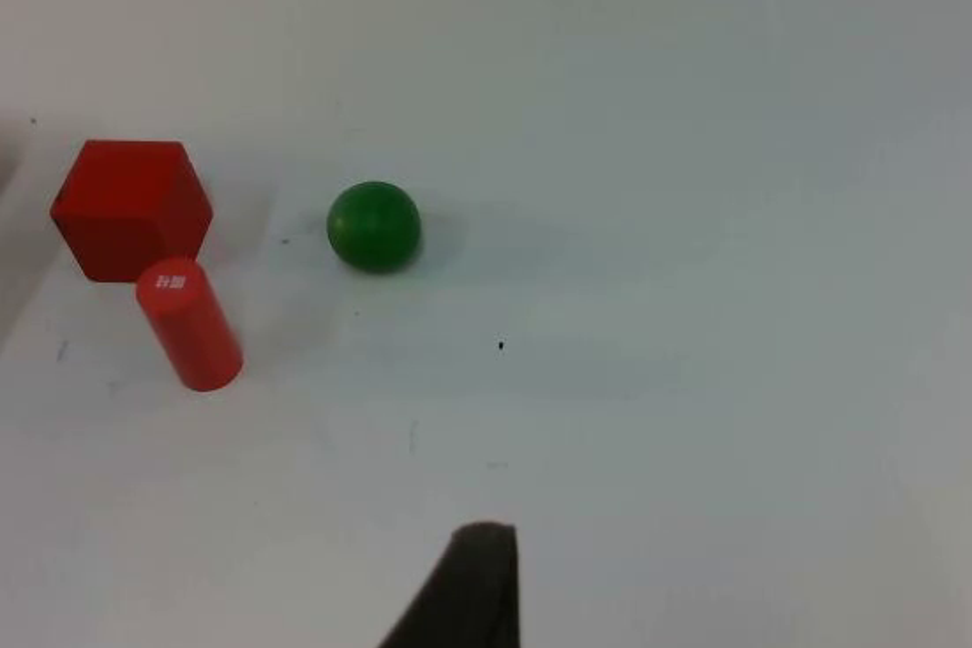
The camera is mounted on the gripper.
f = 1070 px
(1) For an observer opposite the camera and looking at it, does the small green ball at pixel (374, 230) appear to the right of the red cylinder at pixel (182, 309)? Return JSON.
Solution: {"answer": "no"}
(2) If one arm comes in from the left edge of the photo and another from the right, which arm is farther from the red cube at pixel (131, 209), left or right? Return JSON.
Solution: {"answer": "right"}
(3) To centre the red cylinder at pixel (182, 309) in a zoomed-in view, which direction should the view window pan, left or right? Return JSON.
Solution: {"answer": "left"}
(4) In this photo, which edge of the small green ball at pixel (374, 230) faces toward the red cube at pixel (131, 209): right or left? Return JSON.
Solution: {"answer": "left"}
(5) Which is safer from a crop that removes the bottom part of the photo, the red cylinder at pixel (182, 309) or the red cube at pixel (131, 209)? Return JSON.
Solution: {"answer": "the red cube"}
